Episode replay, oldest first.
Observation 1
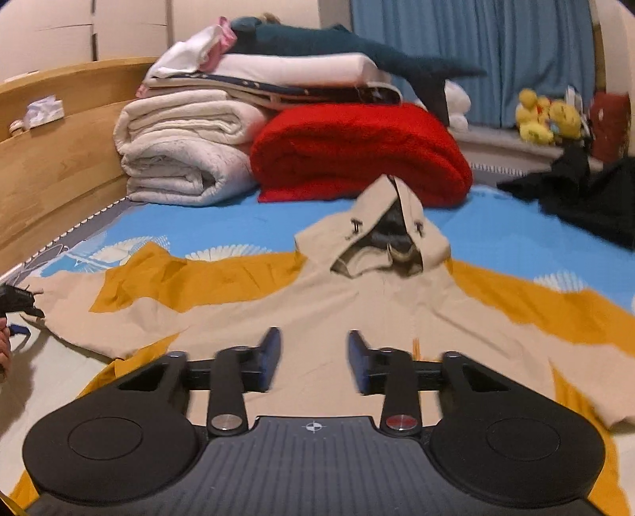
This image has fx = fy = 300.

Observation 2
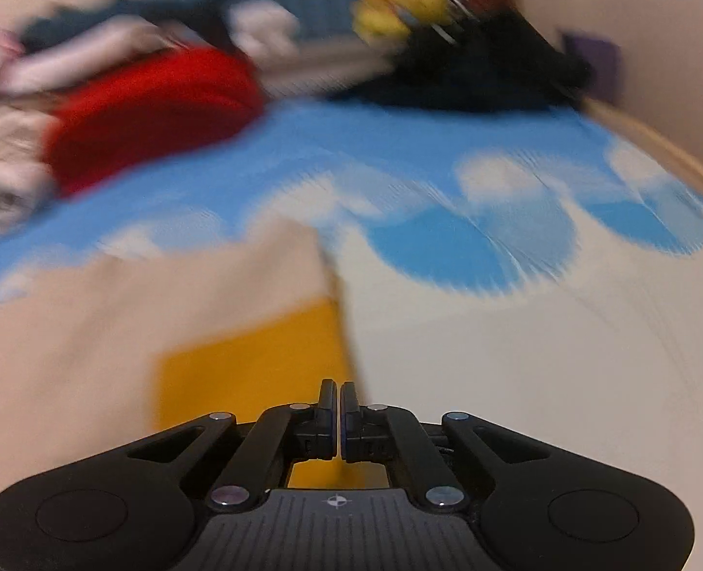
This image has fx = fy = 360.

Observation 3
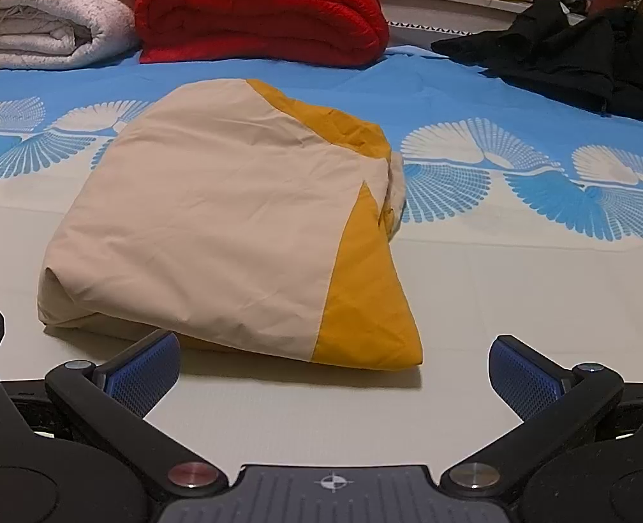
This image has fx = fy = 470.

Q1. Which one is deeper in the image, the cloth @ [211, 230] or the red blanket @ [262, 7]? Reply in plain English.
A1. The red blanket sits farther back.

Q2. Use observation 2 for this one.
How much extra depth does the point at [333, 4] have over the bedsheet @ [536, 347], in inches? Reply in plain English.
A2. Something like 47.2 inches.

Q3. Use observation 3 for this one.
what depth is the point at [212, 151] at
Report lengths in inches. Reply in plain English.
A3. Its depth is about 18.9 inches.

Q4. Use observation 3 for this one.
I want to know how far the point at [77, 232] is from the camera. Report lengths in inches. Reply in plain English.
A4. Close to 14.4 inches.

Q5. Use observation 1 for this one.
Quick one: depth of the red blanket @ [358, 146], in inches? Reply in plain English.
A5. The red blanket @ [358, 146] sits about 26.4 inches away.

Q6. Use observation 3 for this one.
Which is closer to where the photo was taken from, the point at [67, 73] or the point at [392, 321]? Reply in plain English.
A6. Should be the point at [392, 321].

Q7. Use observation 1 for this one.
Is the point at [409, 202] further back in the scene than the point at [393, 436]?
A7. yes

